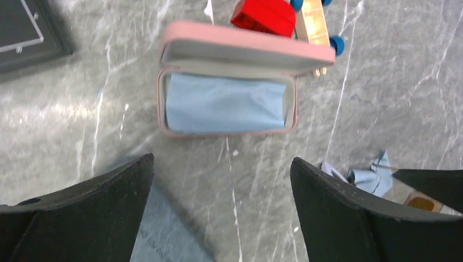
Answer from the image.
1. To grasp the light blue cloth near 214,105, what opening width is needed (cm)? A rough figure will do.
about 6 centimeters
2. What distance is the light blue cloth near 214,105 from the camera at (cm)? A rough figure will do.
about 26 centimeters
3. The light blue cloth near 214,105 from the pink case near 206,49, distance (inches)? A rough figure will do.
about 3 inches
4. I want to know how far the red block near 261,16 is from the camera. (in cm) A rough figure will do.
about 24 centimeters
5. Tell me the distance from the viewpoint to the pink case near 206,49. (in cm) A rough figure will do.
about 19 centimeters
